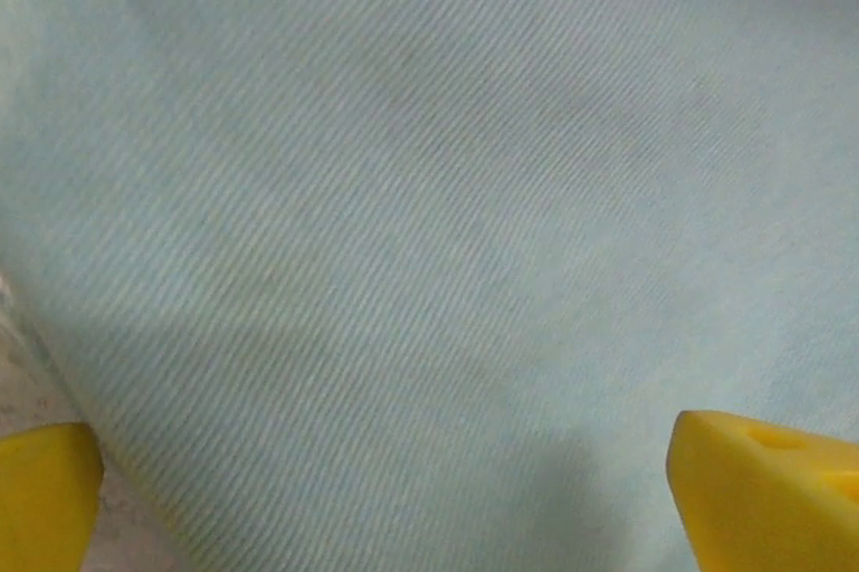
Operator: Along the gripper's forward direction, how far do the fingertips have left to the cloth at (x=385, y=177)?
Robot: 28 mm from the fingertips.
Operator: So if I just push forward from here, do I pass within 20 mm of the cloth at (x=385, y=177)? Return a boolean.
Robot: False
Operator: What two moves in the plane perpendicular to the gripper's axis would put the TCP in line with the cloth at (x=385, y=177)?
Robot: It's 1 mm to the right and 34 mm up in the gripper's frame.
